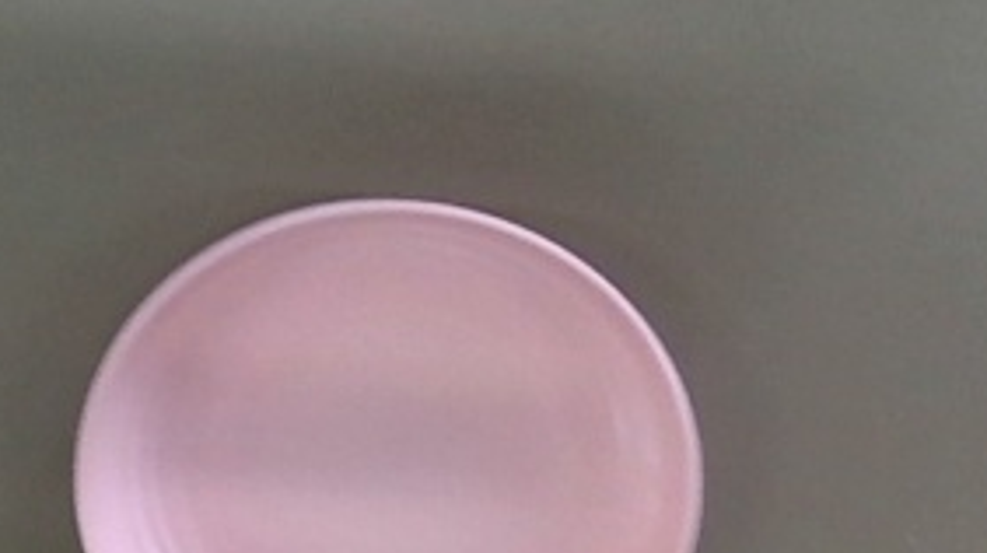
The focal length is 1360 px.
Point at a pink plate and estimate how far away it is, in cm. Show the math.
Location: (390, 460)
Opposite edges: (78, 481), (698, 481)
Apparent span = 698 − 78 = 620 px
Physical span ≈ 19.7 cm
Distance from the camera = focal length × physical span / apparent span = 1360 × 19.7 / 620 = 43.2 cm
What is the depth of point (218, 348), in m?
0.430
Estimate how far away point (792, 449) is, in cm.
45.9
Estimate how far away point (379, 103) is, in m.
0.406
